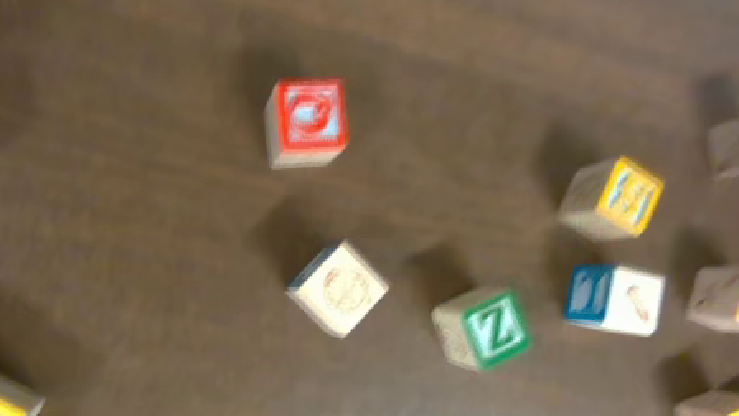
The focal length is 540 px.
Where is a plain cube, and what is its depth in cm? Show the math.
Pixel: (337, 289)
Edge pixels: (310, 318), (366, 259)
Apparent size = sqrt((366 - 310)^2 + (318 - 259)^2) = 81 px
Actual size ≈ 3.6 cm
Distance from the camera = focal length * actual size / apparent size = 540 * 3.6 / 81 = 24.0 cm
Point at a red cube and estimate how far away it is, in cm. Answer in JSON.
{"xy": [309, 119], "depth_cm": 23.8}
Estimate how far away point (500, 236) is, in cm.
29.2
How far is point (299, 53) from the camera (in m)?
0.268
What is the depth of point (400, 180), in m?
0.280
